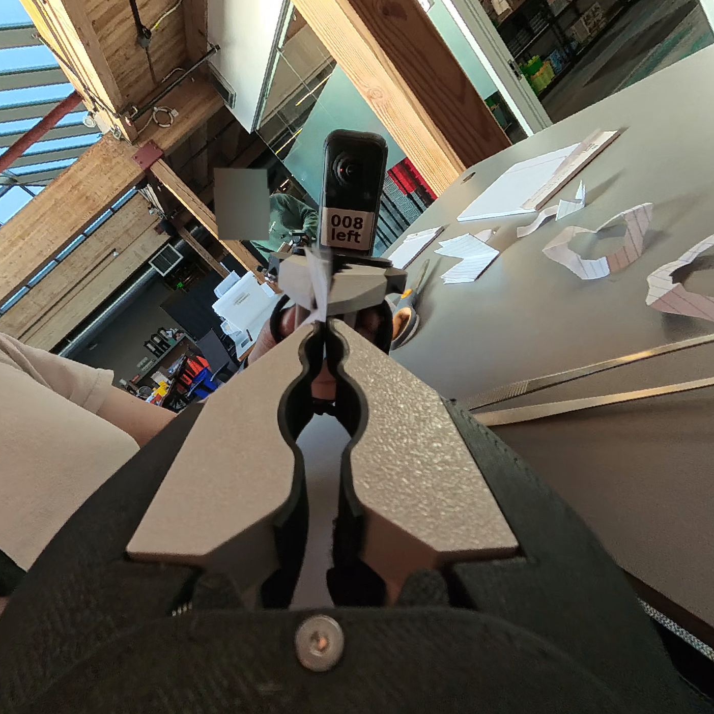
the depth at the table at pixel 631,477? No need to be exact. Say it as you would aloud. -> twenty centimetres
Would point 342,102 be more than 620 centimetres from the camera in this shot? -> no
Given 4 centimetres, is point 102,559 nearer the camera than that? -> no
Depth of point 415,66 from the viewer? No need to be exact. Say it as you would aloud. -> one hundred three centimetres
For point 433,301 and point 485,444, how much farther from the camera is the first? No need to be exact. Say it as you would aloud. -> forty-three centimetres
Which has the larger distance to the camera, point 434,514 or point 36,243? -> point 36,243
